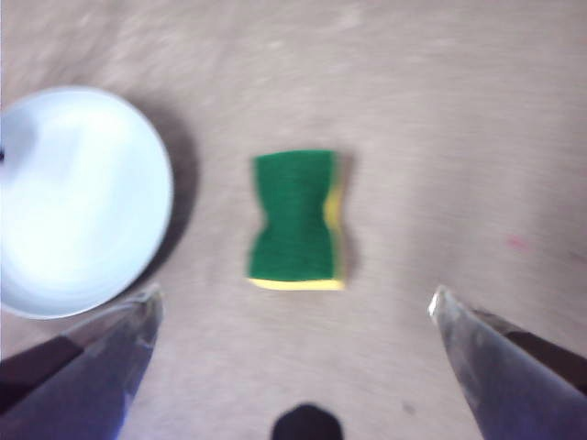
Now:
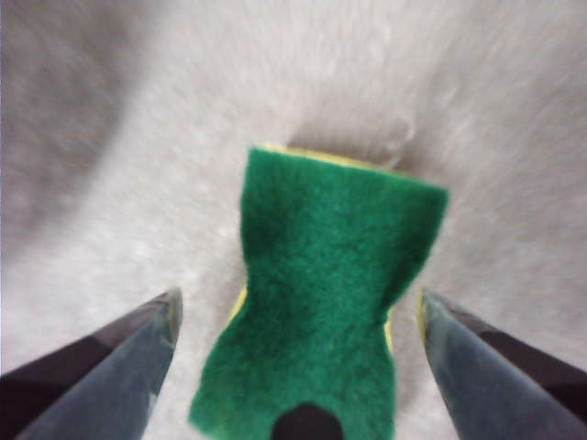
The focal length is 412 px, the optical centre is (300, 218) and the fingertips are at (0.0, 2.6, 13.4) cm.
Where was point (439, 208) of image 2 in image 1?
[330, 159]
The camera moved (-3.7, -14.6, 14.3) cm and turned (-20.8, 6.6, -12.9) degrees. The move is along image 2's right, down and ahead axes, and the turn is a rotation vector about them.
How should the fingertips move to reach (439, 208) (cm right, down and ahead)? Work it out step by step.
Match in image 1: (330, 159)
Lens distortion: small
Without the rotation = (330, 159) rotated by (20.8, -6.6, 12.9) degrees = (315, -4)
Disparity in y = -4 - 208 = -212 px
Pixels from centre = -4 - 218 = -222 px
Depth = (focal length * move down - pixels from centre * move ahead) / disparity = (412 * (-14.6) - (-222) * 14.3) / (-212) = (-6015.2 - (-3174.6)) / (-212) = -2840.6 / (-212) = 13.4 cm
Right of the camera = (x - centre x) * depth / focal length = (439 - 300) * 13.4 / 412 = 4.5 cm
Down from the camera = (y - centre y) * depth / focal length = (208 - 218) * 13.4 / 412 = -0.3 cm
Offset = (right, down, depth) - fingertips = (4.5, -0.3, 13.4) - (0.0, 2.6, 13.4) = (4.5, -2.9, 0.0) cm
Between the fingers? no
